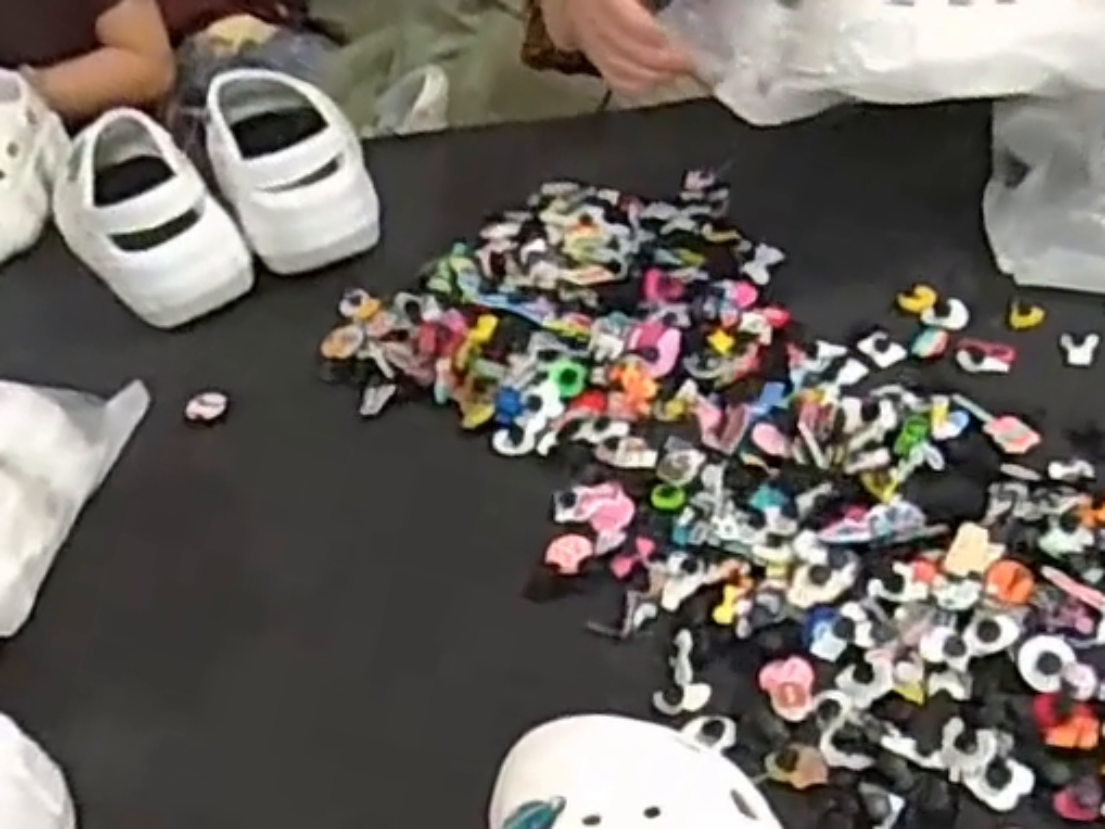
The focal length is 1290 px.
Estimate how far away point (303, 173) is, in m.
0.960
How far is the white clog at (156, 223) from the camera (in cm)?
98.3
